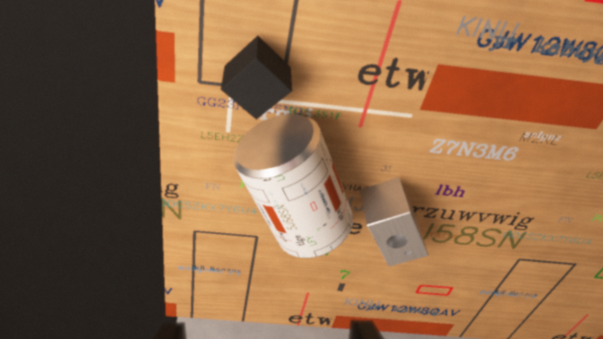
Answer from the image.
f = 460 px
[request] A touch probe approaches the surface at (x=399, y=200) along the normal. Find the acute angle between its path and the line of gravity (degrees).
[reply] 90
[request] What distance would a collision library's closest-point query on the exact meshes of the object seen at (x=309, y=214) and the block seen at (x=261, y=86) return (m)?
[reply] 0.023
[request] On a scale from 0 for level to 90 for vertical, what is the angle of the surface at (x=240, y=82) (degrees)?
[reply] 0
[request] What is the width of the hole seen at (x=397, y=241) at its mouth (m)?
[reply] 0.020
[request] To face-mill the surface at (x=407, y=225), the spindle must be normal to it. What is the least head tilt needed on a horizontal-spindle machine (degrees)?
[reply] 90
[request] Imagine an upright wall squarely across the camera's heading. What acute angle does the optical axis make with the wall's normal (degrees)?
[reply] 48
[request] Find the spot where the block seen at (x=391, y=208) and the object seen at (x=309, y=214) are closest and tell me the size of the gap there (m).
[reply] 0.013
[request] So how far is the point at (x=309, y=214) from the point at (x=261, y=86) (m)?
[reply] 0.110
